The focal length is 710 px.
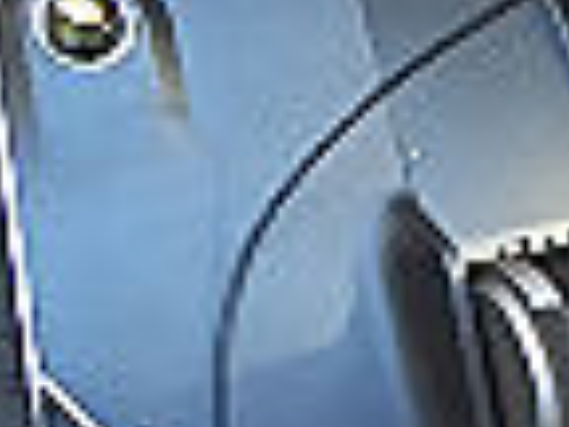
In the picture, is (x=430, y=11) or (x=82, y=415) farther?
(x=430, y=11)

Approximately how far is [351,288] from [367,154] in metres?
0.09

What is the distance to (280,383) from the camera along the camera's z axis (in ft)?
1.29

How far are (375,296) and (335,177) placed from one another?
76 millimetres

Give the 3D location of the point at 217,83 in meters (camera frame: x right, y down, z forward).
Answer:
(-0.038, -0.077, 0.436)

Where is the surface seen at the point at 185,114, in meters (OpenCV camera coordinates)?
(-0.055, -0.057, 0.427)

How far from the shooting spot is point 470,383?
0.38m

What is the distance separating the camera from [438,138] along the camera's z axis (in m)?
0.48

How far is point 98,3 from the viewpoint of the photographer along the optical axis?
0.42 metres

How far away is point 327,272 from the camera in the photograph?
1.358ft

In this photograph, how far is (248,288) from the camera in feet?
1.33

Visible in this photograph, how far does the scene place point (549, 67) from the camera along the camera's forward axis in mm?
522

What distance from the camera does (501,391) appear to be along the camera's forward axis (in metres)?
0.36

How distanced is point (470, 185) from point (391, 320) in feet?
0.41

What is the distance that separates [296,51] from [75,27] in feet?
0.41

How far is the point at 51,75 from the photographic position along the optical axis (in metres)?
0.42

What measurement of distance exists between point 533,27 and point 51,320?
0.40 m

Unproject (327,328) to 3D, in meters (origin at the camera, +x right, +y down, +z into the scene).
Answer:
(0.026, 0.066, 0.405)

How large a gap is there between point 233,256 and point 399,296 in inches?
3.85
